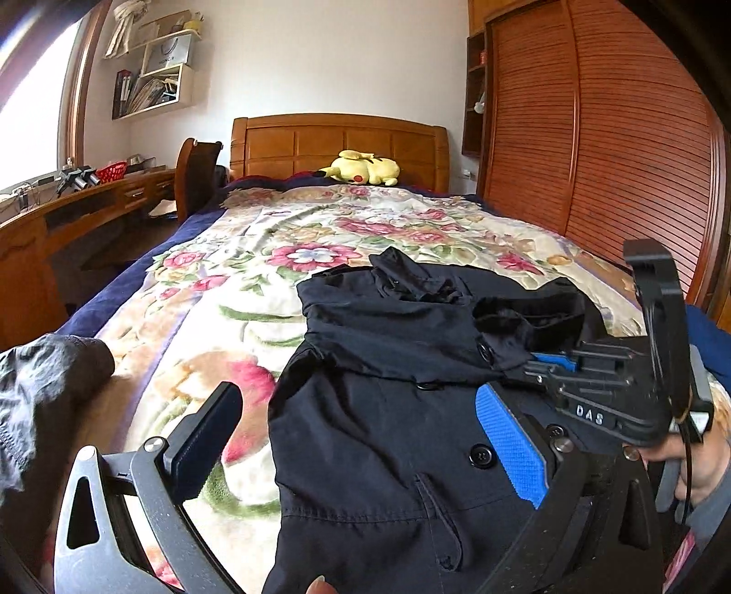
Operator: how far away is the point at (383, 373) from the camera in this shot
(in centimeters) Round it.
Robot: 28 centimeters
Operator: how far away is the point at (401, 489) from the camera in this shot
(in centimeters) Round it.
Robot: 17 centimeters
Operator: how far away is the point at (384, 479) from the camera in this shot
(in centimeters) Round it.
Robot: 18 centimeters
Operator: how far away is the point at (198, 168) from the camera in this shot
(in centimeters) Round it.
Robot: 96 centimeters
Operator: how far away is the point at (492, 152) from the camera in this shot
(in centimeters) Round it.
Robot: 134 centimeters
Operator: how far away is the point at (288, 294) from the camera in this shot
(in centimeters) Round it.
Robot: 44 centimeters
